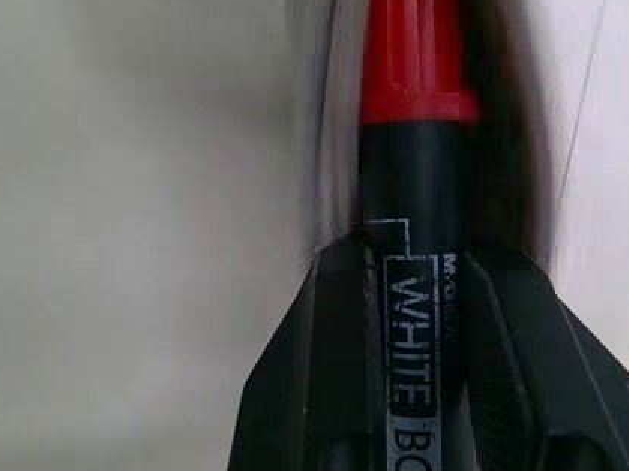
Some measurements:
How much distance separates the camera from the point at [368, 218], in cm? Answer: 8.9
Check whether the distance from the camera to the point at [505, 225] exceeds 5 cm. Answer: Yes.
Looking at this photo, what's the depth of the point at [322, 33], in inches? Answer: 3.6
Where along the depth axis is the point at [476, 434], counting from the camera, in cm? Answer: 7.9
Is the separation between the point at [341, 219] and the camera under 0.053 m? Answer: No.
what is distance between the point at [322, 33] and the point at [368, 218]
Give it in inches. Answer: 1.2
